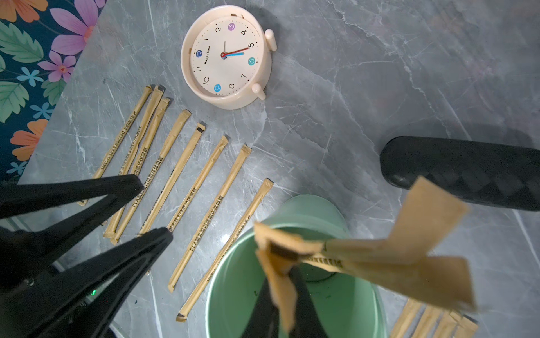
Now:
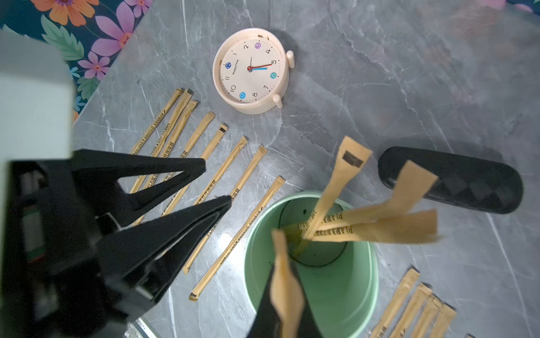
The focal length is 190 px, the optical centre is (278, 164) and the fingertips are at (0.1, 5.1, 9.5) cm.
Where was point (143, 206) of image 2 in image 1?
[53, 248]
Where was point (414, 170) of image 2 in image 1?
[431, 193]
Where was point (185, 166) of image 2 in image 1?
[107, 189]
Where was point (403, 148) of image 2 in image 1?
[410, 137]
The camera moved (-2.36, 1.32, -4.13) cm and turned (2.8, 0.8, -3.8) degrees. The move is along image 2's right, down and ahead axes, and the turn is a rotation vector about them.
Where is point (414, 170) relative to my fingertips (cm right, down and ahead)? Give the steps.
Same point in image 1: (431, 193)
Lens distortion: small
With the camera's turn undone = (431, 193) rotated by (-2.8, -0.8, 3.8) degrees = (426, 212)
Shift in y = 212 − 170 = 42 px
Pixels from centre = 212 − 164 = 48 px
Depth = (focal length × move down − pixels from centre × move ahead) / shift = (190 × 1.32 − 48 × (-4.13)) / 42 = (250.8 − (-198.24)) / 42 = 449.04 / 42 = 10.7 cm
Right of the camera = (x − centre x) × depth / focal length = (414 − 278) × 10.7 / 190 = 7.7 cm
Down from the camera = (y − centre y) × depth / focal length = (170 − 164) × 10.7 / 190 = 0.3 cm
From the fingertips = (right, down, depth) − fingertips = (7.7, 0.3, 10.7) − (0.1, 5.1, 9.5) = (7.6, -4.8, 1.2) cm
Between the fingers? no
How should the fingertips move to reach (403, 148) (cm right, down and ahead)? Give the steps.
Same point in image 1: (410, 137)
Lens distortion: small
With the camera's turn undone = (410, 137) rotated by (-2.8, -0.8, 3.8) degrees = (407, 155)
Shift in y = 155 − 148 = 7 px, too small to triangulate
Estimated depth ≈ 26.1 cm
Right of the camera = (x − centre x) × depth / focal length = (403 − 278) × 26.1 / 190 = 17.2 cm
Down from the camera = (y − centre y) × depth / focal length = (148 − 164) × 26.1 / 190 = -2.2 cm
From the fingertips = (right, down, depth) − fingertips = (17.2, -2.2, 26.1) − (0.1, 5.1, 9.5) = (17.1, -7.3, 16.6) cm
Between the fingers? no
